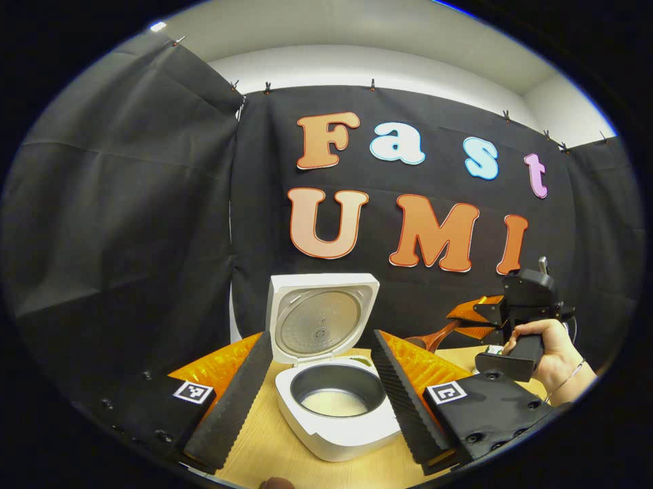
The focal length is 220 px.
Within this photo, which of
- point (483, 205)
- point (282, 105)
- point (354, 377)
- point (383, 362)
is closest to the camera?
point (383, 362)

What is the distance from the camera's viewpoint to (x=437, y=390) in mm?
61

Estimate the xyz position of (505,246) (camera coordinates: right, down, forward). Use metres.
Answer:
(0.820, 0.009, 0.750)

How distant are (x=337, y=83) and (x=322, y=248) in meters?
0.953

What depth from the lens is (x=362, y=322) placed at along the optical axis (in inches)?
18.49

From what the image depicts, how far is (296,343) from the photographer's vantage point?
15.95 inches

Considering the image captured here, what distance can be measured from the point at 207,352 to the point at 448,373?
954mm

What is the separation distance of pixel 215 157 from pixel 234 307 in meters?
0.780

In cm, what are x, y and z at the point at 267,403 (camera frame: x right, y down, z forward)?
(-14.9, 47.3, 40.9)

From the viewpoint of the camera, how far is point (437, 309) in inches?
32.12

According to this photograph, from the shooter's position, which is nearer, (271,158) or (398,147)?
(398,147)

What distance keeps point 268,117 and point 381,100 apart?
0.557m

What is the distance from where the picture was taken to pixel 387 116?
0.801 metres

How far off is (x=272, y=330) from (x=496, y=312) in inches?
14.53

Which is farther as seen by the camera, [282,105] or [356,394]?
[282,105]

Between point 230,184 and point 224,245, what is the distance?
0.323 metres

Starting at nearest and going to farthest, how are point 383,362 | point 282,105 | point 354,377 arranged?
point 383,362, point 354,377, point 282,105

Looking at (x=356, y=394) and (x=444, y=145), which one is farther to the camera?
(x=444, y=145)

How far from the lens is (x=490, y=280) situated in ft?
2.528

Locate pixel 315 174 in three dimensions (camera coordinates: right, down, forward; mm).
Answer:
(-45, -328, 858)

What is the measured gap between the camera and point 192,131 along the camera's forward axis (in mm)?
602

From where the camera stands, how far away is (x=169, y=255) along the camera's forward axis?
22.56 inches

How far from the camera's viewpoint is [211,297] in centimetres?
78.3
